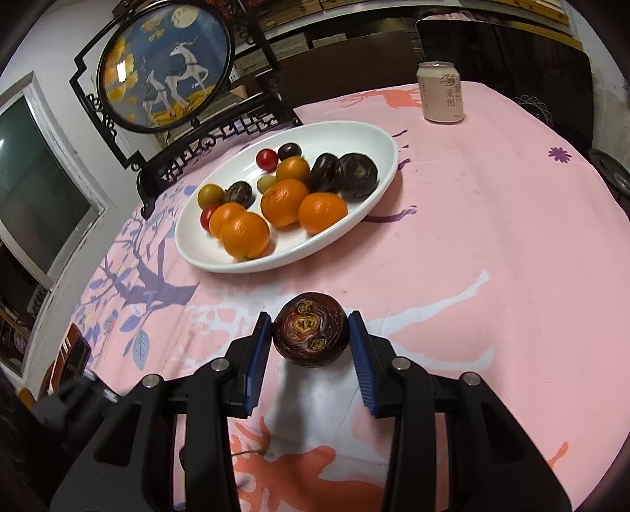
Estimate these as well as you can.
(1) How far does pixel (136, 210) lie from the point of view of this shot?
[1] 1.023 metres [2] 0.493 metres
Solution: [2] 0.493 metres
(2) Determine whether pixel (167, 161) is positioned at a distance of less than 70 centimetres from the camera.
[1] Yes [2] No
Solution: [1] Yes
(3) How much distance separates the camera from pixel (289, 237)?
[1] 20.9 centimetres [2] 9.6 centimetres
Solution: [1] 20.9 centimetres
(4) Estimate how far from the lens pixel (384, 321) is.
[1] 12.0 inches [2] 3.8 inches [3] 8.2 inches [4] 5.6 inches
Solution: [4] 5.6 inches
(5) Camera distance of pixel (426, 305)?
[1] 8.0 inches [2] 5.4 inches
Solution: [2] 5.4 inches
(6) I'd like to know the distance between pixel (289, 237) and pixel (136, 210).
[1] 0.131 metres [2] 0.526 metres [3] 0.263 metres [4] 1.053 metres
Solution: [2] 0.526 metres
